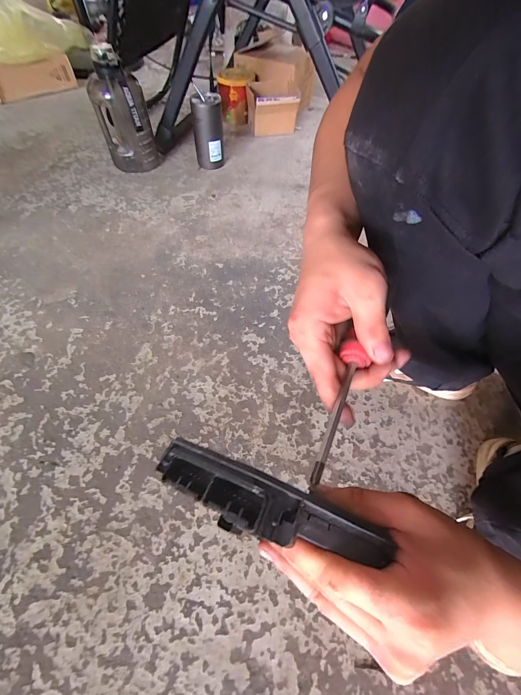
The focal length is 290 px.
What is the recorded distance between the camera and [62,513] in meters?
0.39

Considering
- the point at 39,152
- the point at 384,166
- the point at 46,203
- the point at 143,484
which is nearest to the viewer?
the point at 384,166

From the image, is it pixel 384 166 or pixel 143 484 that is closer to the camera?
pixel 384 166

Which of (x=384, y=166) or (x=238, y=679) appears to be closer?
(x=384, y=166)

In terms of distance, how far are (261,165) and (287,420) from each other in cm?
89.4

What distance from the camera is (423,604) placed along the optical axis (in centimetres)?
13.6

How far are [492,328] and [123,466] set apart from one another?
1.697 feet

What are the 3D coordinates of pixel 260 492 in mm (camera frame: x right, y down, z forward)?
(0, 80, 157)

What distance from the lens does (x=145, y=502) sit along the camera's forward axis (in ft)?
1.32

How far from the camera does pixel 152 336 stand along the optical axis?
556 mm

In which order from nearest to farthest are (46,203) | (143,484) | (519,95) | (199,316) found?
1. (519,95)
2. (143,484)
3. (199,316)
4. (46,203)

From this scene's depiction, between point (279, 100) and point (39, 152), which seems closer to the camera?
point (39, 152)

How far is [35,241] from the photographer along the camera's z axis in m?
0.69

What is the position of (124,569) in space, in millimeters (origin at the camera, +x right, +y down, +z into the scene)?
(-172, 280, 362)

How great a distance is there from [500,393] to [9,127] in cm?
154.8

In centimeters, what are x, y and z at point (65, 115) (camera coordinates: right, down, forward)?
(-69.4, -82.7, 102.1)

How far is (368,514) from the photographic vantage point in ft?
0.58

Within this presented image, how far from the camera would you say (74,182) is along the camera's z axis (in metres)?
0.82

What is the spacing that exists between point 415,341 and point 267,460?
27.0cm

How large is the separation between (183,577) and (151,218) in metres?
0.77

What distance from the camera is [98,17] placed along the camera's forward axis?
5.335ft

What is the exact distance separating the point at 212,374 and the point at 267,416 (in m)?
0.12

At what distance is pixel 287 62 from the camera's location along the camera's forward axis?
1.08 meters
